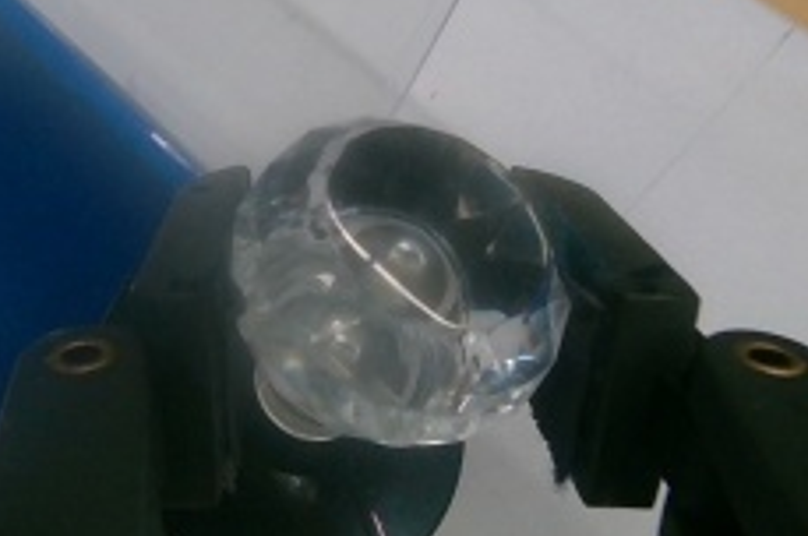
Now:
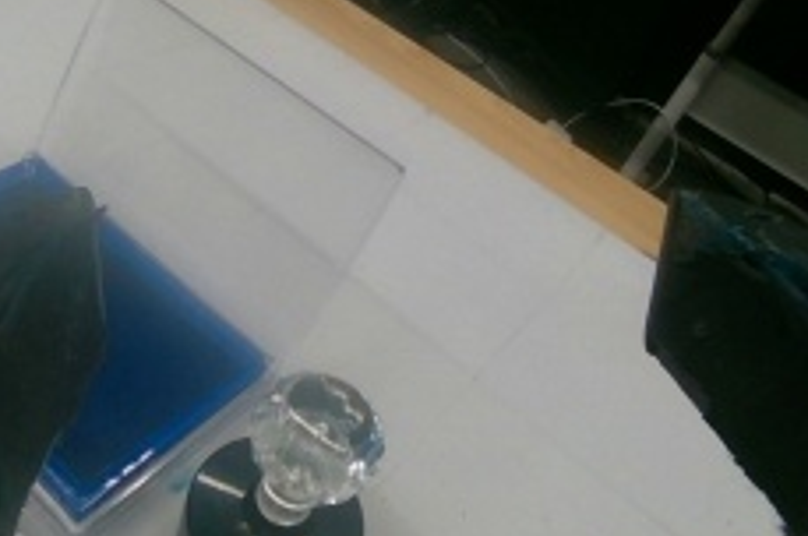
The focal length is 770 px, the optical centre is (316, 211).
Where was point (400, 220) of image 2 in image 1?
[494, 24]
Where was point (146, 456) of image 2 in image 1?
hidden
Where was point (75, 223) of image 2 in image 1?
on the gripper
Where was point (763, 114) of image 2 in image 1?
out of view
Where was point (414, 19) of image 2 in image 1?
out of view
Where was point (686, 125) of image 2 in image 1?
out of view
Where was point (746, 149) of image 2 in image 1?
out of view
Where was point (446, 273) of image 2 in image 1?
[555, 99]
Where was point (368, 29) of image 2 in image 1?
out of view
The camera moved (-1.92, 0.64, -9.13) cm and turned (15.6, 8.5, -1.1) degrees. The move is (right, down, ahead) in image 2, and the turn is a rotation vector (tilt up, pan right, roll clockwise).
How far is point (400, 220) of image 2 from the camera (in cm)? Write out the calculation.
In image 1: (494, 24)
Lens distortion: small
With the camera's turn undone = (494, 24) rotated by (-15.6, -8.5, 1.1) degrees = (374, 241)
Parallax in x = 374 - 400 = -26 px
Pixels from centre = 374 - 316 = 58 px
Depth = (focal length · move right - pixels from centre · move ahead) / parallax = (770 · (-1.92) - 58 · (-9.13)) / (-26) = (-1478.4 - (-529.54)) / (-26) = -948.86 / (-26) = 36.5 cm
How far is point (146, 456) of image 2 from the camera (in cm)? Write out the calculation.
In image 1: hidden, so can't triangulate
Depth by eye ≈ 23.0 cm
